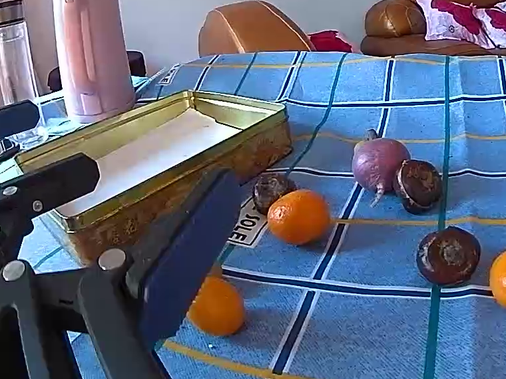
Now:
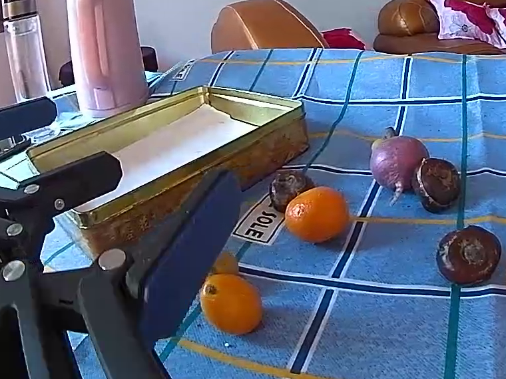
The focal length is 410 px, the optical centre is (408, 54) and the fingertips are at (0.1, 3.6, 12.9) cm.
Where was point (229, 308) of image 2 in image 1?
[212, 310]
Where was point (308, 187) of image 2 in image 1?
[290, 189]
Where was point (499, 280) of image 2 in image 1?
[479, 280]
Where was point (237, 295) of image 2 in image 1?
[220, 297]
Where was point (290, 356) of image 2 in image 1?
[272, 357]
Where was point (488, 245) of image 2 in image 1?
[467, 246]
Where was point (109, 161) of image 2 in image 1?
[87, 162]
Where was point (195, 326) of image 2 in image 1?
[180, 327]
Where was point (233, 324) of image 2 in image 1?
[216, 326]
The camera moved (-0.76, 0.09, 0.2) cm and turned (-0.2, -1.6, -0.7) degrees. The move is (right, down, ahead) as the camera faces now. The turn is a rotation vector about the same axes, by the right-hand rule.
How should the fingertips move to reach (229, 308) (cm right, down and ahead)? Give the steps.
In image 1: (212, 310)
Lens distortion: too large to triangulate
Depth by eye ≈ 17.3 cm
Right of the camera ≈ -9.6 cm
Down from the camera ≈ 13.7 cm
Offset = (right, down, depth) - fingertips = (-9.6, 13.7, 17.3) - (0.1, 3.6, 12.9) = (-9.7, 10.1, 4.4) cm
Between the fingers? no
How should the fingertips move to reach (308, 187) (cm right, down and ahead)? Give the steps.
In image 1: (290, 189)
Lens distortion: too large to triangulate
Depth by eye ≈ 31.9 cm
Right of the camera ≈ -8.2 cm
Down from the camera ≈ 11.0 cm
Offset = (right, down, depth) - fingertips = (-8.2, 11.0, 31.9) - (0.1, 3.6, 12.9) = (-8.3, 7.4, 19.0) cm
Between the fingers? no
